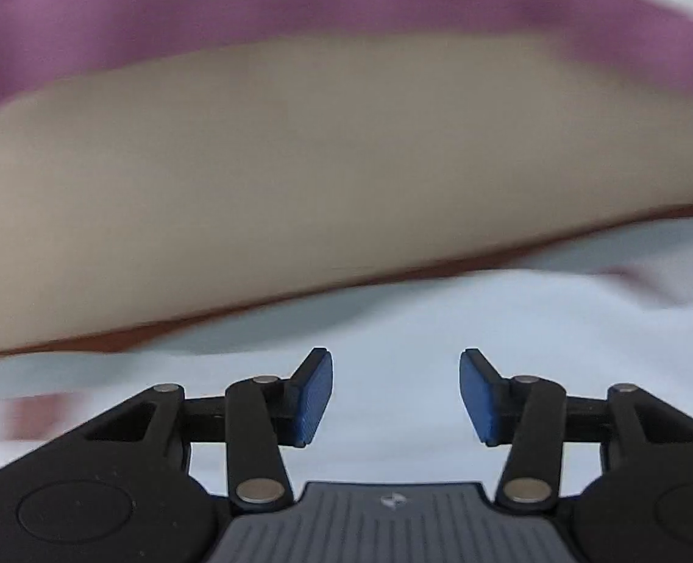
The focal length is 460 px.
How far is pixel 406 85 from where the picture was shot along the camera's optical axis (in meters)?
0.225

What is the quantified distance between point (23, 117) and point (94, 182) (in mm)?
58

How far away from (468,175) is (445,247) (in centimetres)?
5.9

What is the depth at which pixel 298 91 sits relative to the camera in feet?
0.711

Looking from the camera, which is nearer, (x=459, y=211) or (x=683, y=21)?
(x=683, y=21)

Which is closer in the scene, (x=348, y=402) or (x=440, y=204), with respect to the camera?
(x=348, y=402)

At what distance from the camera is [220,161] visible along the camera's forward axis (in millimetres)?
236

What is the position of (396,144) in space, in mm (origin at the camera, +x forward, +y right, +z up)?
(251, 28, 78)

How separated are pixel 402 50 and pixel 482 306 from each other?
6.11 inches

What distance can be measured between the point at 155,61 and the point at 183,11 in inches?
1.90

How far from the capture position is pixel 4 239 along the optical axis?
0.234 m

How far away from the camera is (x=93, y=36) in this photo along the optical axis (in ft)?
0.445

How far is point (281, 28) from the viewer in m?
0.177

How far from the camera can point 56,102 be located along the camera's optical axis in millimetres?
187

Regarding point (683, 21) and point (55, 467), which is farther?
point (683, 21)

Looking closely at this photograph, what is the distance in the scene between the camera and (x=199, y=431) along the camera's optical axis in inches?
3.66

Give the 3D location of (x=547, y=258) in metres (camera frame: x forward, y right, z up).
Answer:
(0.295, 0.139, 0.016)

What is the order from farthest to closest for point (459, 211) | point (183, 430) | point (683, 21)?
point (459, 211) → point (683, 21) → point (183, 430)

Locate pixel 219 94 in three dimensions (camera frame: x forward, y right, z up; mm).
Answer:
(209, -65, 92)

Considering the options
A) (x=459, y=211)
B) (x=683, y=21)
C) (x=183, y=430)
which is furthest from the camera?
(x=459, y=211)

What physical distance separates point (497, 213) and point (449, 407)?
5.80 inches

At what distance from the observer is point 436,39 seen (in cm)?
20.8

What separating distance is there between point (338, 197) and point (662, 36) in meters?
0.217
